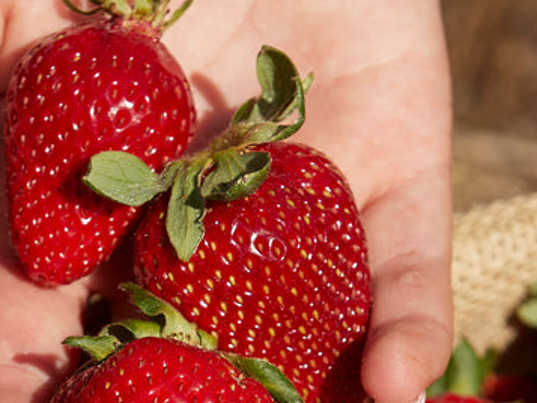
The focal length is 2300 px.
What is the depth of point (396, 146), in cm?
45.6
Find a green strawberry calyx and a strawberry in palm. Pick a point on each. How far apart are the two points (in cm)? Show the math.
Green strawberry calyx: at (182, 334), depth ≈ 38.5 cm
Strawberry in palm: at (260, 244), depth ≈ 38.9 cm
Gap in the image plane ≈ 2.0 cm
Depth gap = 38.9 - 38.5 = 0.4 cm
Distance = √(gap in the image plane² + depth gap²) = √(2.0² + 0.4²) = 2.0 cm
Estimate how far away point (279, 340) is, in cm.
40.0
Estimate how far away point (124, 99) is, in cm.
40.5
